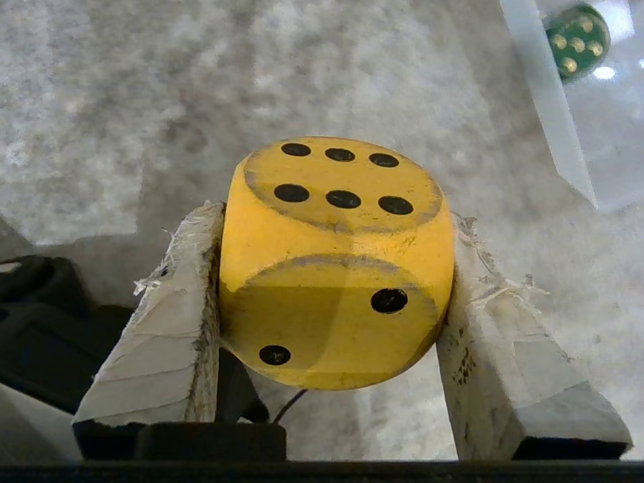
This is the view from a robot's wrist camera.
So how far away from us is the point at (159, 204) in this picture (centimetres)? 47.0 centimeters.
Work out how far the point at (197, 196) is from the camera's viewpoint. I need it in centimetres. 46.7 centimeters.
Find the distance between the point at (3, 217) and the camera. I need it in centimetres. 47.1 centimeters.
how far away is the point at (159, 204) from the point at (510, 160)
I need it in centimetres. 37.4 centimeters.
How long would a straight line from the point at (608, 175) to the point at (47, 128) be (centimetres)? 58.3 centimeters.
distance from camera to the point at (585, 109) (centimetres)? 44.3 centimeters.
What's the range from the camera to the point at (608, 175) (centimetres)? 47.0 centimeters.
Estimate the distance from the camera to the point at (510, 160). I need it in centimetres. 46.2 centimeters.
